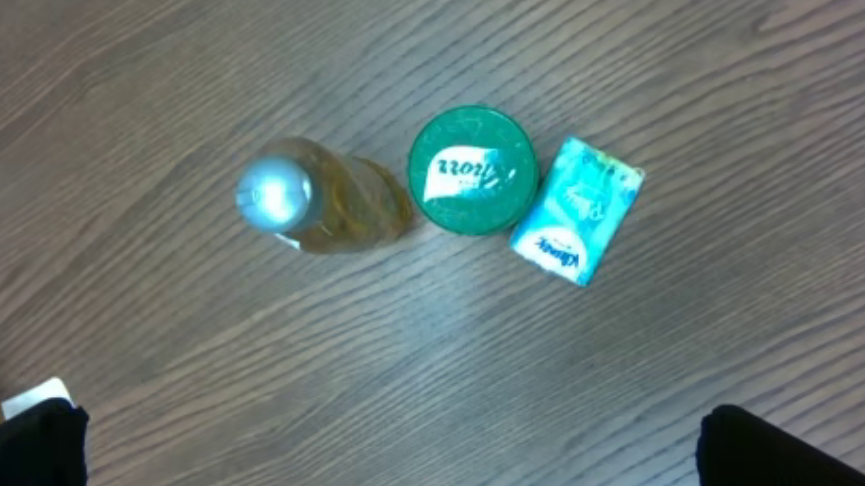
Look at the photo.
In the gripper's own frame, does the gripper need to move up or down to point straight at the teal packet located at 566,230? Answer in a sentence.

For pointing at the teal packet located at 566,230, the required vertical shift in the tool frame is down.

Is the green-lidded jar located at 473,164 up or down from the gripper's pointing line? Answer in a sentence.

In the gripper frame, pointing straight at the green-lidded jar located at 473,164 requires the gripper to move down.

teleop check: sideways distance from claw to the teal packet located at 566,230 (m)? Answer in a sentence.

The lateral shift required before the jaws line up with the teal packet located at 566,230 is 0.089 metres to the right.

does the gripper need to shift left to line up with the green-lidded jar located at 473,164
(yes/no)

No

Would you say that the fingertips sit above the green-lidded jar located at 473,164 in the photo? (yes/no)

No.

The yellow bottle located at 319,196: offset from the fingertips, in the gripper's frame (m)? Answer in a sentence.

In the end effector's frame, the offset from the fingertips to the yellow bottle located at 319,196 is 0.035 metres to the left, 0.023 metres down and 0.149 metres forward.

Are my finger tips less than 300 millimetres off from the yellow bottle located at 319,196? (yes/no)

Yes

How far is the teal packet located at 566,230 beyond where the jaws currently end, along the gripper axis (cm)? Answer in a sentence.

The axial distance from the jaws to the teal packet located at 566,230 is 24.0 centimetres.

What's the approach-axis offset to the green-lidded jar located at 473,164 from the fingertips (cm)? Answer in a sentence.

The forward offset of the green-lidded jar located at 473,164 from the gripper's fingertips along the gripper's pointing direction is 20.8 centimetres.

